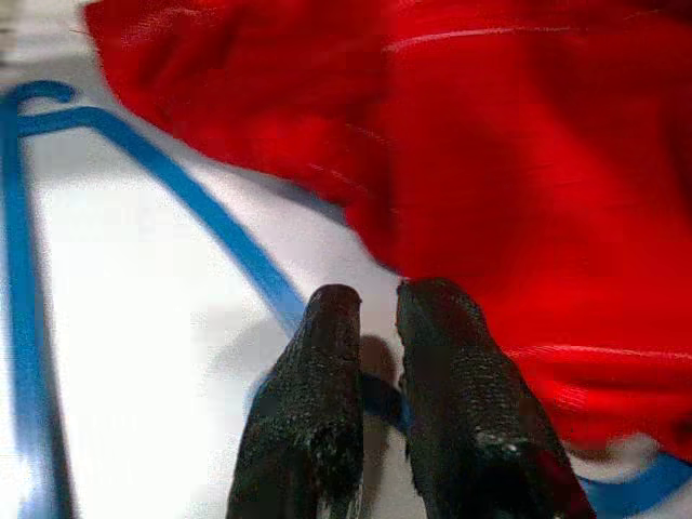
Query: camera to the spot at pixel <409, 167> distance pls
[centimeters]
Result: ~9.9 centimetres
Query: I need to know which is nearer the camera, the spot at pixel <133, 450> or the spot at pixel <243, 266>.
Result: the spot at pixel <133, 450>
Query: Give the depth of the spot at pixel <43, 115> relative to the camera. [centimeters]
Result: ~15.7 centimetres
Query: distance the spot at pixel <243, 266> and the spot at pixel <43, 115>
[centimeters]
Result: ~10.2 centimetres
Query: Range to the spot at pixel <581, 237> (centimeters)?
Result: ~9.5 centimetres
